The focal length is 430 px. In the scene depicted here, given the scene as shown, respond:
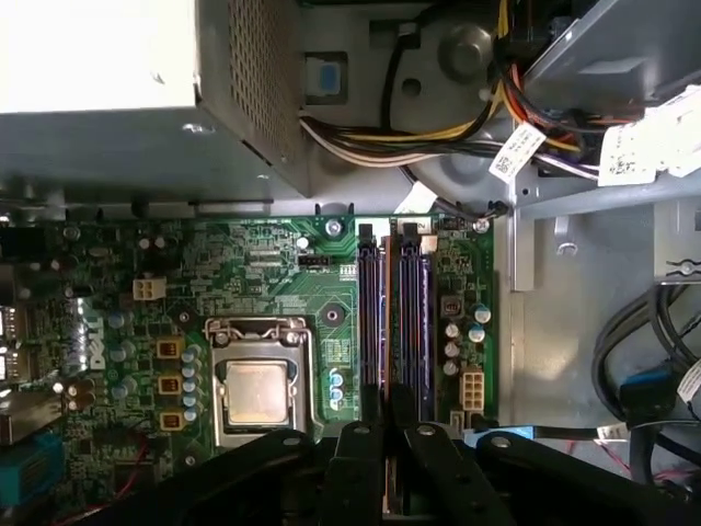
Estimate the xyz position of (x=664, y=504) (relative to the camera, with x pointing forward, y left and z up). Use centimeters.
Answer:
(7.8, -5.7, -4.3)

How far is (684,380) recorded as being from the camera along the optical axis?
0.20m

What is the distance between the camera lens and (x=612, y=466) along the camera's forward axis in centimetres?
22.9

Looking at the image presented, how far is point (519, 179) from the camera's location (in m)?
0.21

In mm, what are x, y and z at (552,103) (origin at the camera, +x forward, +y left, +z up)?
(188, -88, 72)

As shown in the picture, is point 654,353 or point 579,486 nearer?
point 579,486

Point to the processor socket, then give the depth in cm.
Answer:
[257, 388], 21.5 cm

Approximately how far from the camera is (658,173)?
0.11m

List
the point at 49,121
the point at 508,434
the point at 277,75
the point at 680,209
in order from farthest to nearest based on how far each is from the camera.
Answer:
the point at 680,209, the point at 277,75, the point at 508,434, the point at 49,121

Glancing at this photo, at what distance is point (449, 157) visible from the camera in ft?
0.73

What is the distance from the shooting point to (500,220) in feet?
0.71

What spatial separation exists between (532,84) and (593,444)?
186 millimetres

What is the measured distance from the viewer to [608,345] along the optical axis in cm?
22.2

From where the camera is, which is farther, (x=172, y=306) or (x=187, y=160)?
(x=172, y=306)

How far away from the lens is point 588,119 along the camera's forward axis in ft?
0.66

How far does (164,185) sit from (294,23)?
0.307 ft

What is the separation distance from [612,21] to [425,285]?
115 millimetres

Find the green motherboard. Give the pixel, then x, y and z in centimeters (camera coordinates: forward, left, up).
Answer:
(220, 275), at (21.6, 6.5, -0.4)

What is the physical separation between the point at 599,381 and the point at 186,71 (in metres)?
0.24
